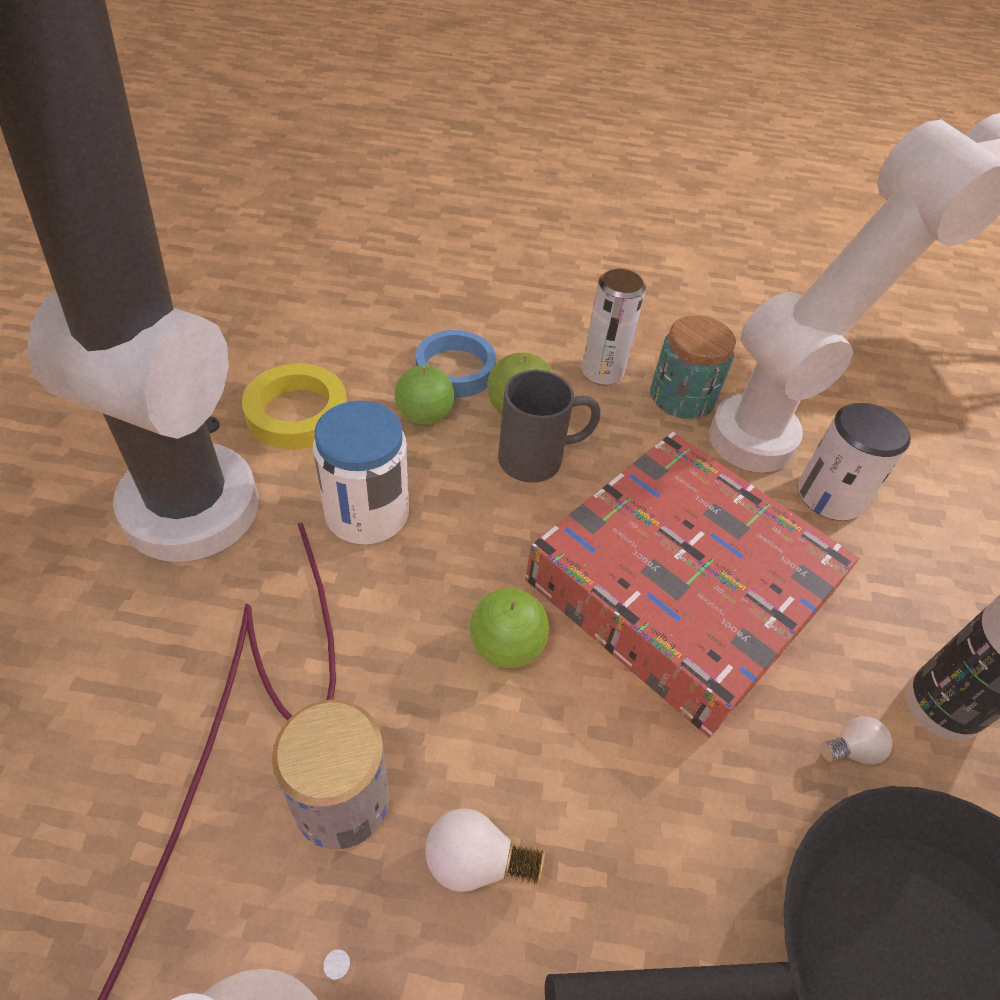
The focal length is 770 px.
Looking at this photo, is the surface at 832,397 or the bulb seen at 477,853 farther from where the picture was taken? surface at 832,397
What distance separates the jar seen at 362,471 from the camera? Answer in inches. Roughly is fine. Number only. 27
whats closer to the camera the surface at 3,468 or the surface at 796,871 surface at 796,871
